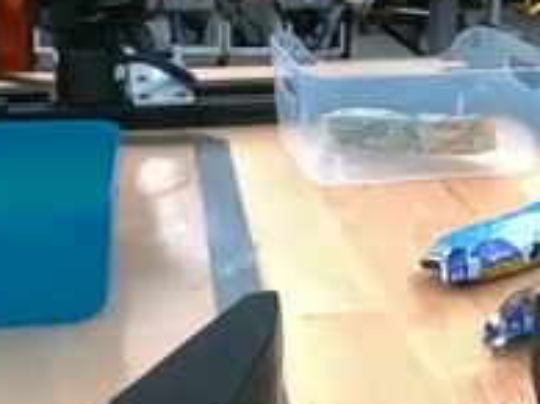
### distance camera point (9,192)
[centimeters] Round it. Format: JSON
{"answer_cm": 54}

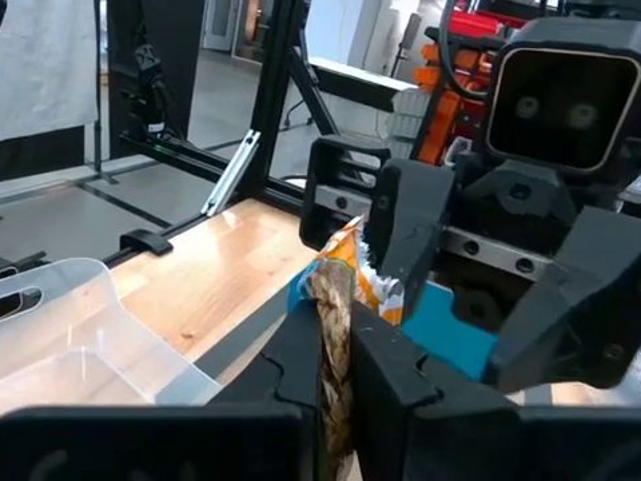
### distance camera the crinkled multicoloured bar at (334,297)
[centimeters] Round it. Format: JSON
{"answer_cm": 10}

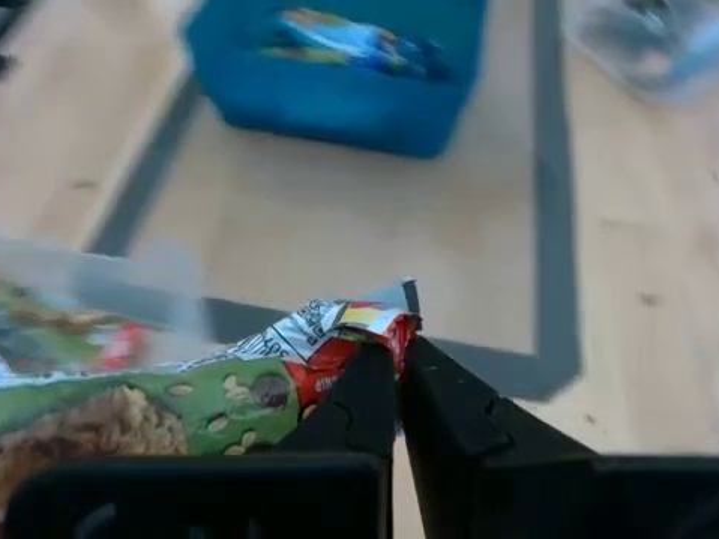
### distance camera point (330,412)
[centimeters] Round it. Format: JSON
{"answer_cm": 7}

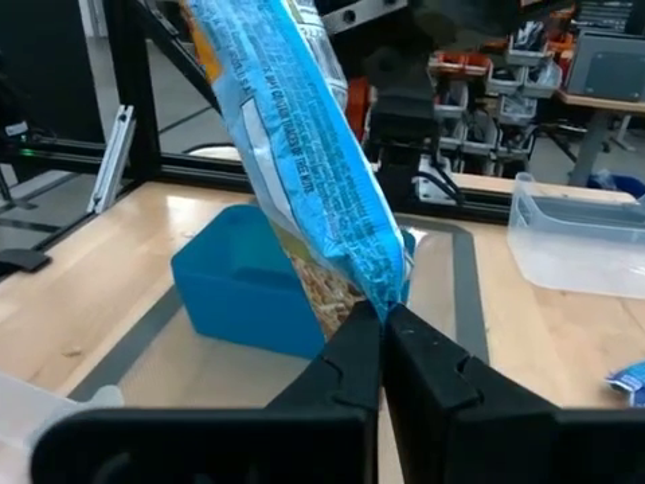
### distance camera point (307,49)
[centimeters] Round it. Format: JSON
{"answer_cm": 11}

